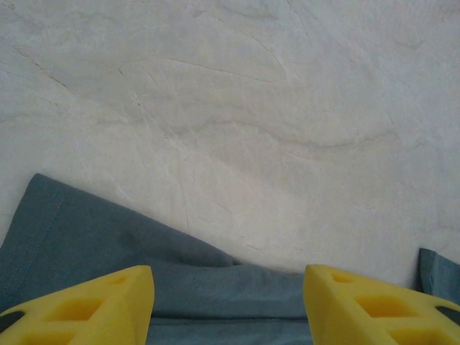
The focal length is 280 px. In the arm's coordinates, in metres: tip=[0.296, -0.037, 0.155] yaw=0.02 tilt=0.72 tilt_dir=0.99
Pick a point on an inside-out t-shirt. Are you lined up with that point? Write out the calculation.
Inside-out t-shirt: pixel (108, 230)
Going straight down, the gripper lands at: (149, 239)
Error right in the picture ≈ -0.028 m
Error up in the picture ≈ 0.008 m
Picture right, in the arm's axes = (cos(yaw), sin(yaw)) = (cos(0.02), sin(0.02)) = (1.000, 0.020)
Picture up, in the arm's axes = (-sin(yaw), cos(yaw)) = (-0.020, 1.000)
Move = error right * picture right + error up * picture up = -0.028 * (1.000, 0.020) + 0.008 * (-0.020, 1.000) = (-0.028, 0.007) m
Target = tip + move = (0.296, -0.037) + (-0.028, 0.007) = (0.268, -0.030) m
Length of the move = sqrt((-0.028)^2 + 0.007^2) = 0.029 m
Lined up (within 0.02 m)? 0.029 >= 0.02, so no
